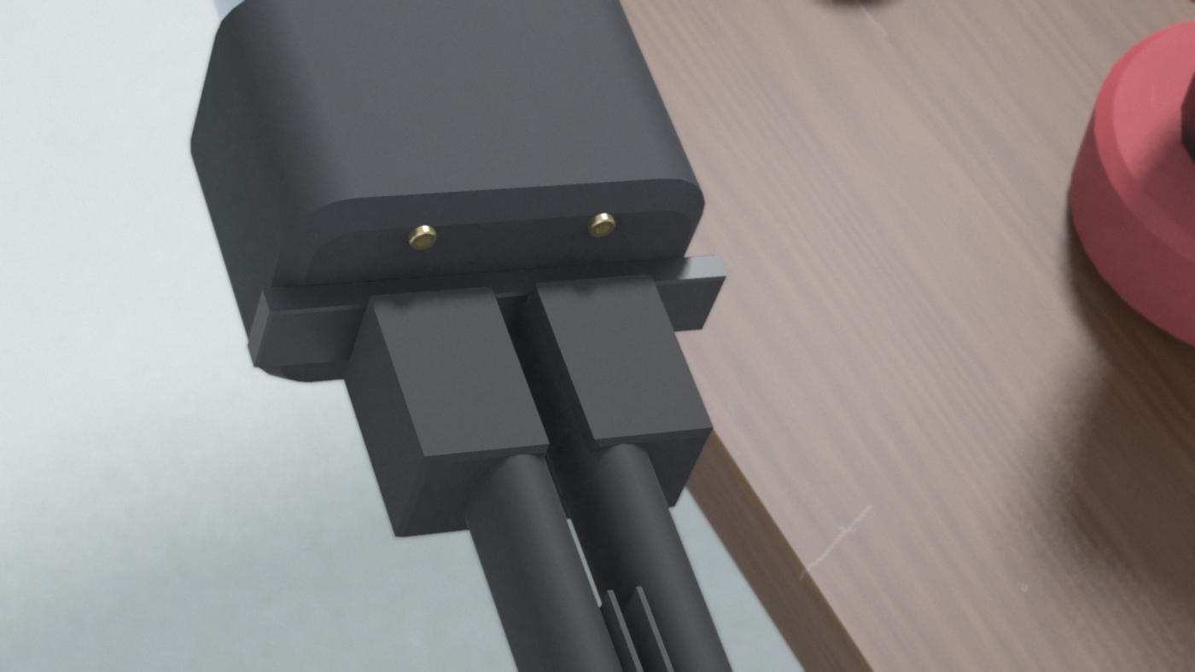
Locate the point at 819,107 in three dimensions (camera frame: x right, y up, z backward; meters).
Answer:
(0.061, 0.063, -0.819)

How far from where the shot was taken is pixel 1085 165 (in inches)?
31.05

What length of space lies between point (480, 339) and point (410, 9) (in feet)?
0.223

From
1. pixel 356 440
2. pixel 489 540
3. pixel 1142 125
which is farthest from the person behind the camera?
pixel 356 440

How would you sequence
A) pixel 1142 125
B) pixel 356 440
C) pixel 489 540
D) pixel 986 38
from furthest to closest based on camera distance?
pixel 356 440, pixel 986 38, pixel 1142 125, pixel 489 540

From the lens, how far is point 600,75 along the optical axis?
1.788ft

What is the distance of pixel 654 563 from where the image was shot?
495 millimetres

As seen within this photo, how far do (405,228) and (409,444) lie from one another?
3.9 centimetres

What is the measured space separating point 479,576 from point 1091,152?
1100 millimetres

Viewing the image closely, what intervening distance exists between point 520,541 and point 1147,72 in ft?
1.166

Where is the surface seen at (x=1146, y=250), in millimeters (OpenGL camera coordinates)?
(142, 22, -765)

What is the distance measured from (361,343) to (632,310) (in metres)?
0.049

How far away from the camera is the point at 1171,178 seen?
2.520ft

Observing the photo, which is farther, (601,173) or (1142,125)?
(1142,125)

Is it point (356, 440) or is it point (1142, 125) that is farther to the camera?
point (356, 440)

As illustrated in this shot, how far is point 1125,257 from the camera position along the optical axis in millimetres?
774

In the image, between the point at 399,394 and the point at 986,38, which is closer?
the point at 399,394

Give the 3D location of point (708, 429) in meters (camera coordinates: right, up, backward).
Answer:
(0.019, -0.016, -0.516)

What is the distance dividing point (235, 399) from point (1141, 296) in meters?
1.199

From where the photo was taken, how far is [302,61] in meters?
0.527

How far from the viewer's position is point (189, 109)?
6.797 ft

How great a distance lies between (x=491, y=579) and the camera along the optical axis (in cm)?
50.2

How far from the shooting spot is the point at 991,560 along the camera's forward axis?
2.381 feet
